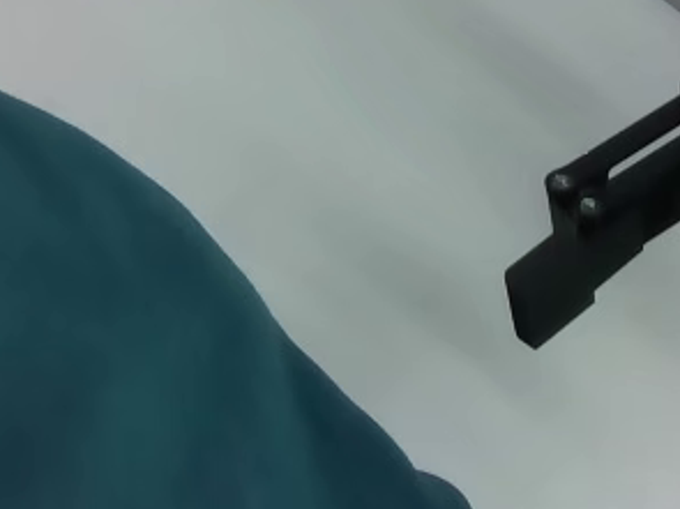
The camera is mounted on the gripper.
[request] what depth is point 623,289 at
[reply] Roughly 52.5 cm from the viewpoint.
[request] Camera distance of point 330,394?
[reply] Roughly 33.4 cm from the viewpoint.
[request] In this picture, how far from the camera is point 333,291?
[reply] Somewhere near 44.2 cm.
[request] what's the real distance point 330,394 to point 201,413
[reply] That's roughly 4.2 cm.
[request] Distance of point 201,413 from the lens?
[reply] It's roughly 30.2 cm from the lens.
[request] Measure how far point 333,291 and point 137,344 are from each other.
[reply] Close to 14.5 cm.
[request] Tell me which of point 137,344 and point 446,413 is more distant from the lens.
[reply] Probably point 446,413.
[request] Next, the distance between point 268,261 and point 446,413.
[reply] It comes to 7.2 cm.
